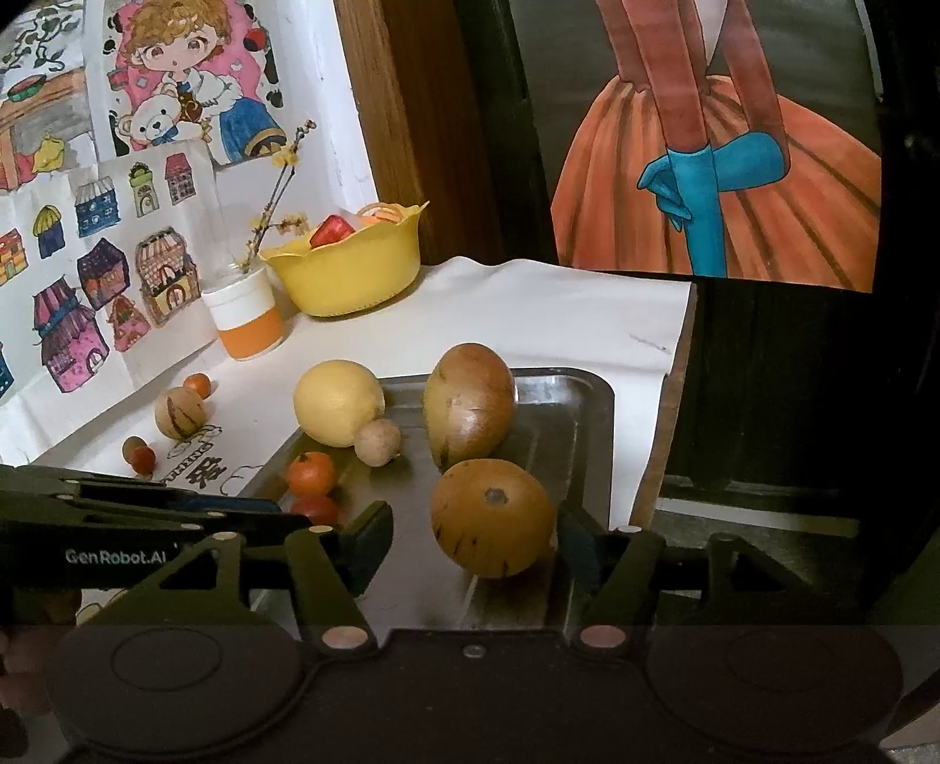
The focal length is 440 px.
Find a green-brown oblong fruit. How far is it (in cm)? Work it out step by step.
Position in the image: (471, 388)
Edge pixels: (424, 413), (514, 392)
Size in the image = √((514 − 424)² + (413 − 392)²) = 92 px
Real size ≈ 4.8 cm
Distance = focal length × real size ÷ size in the image = 440 × 4.8 ÷ 92 = 23.0 cm
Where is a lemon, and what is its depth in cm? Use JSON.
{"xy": [338, 396], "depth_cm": 25.0}
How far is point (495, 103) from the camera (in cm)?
62.5
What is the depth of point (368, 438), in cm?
24.3
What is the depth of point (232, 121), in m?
0.415
